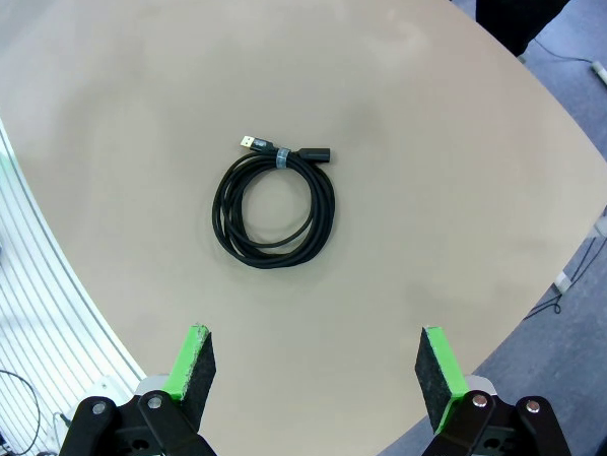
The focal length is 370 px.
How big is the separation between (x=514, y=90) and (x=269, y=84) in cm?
30.0

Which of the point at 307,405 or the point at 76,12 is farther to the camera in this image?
the point at 76,12

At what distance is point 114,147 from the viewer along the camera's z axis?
0.41 m

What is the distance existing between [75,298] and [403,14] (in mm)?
669

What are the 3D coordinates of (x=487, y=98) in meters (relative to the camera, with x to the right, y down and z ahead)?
(0.219, -0.157, 0.385)

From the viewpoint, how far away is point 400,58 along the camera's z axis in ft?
1.31

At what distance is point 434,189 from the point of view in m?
0.38

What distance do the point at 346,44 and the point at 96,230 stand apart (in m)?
0.38

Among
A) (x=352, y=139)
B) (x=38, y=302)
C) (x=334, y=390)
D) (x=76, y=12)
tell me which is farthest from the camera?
(x=38, y=302)

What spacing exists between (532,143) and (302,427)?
41.8 cm

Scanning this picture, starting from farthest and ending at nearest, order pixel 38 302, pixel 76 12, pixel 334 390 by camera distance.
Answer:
1. pixel 38 302
2. pixel 76 12
3. pixel 334 390

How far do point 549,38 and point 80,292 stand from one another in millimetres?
1991

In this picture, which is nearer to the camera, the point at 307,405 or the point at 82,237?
the point at 307,405

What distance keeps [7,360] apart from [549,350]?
169.4cm

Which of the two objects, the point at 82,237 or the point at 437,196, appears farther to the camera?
the point at 82,237

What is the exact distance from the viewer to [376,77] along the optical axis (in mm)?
398

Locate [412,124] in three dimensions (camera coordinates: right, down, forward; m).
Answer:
(0.121, -0.116, 0.388)

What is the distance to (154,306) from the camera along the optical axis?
0.39 metres

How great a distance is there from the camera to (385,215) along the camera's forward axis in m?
0.38

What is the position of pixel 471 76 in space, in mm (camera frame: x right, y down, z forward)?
(203, -185, 390)

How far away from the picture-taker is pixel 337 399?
358mm

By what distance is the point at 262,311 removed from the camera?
0.38m

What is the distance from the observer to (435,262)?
368 mm
